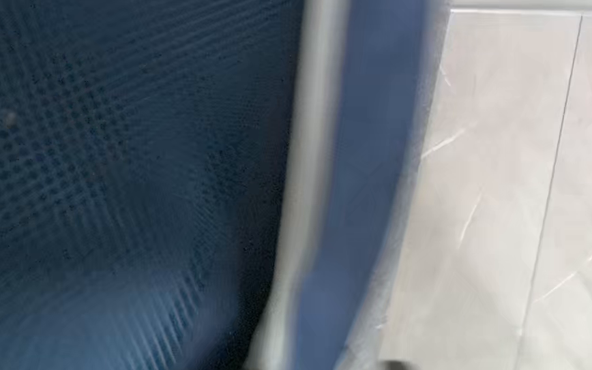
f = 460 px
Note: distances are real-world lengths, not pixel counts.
From the point at (555, 51) to the point at (545, 182) it is 19 cm.
The depth of the point at (555, 51) is 66 cm.
In camera coordinates, the point at (487, 353) has a depth of 68 cm.
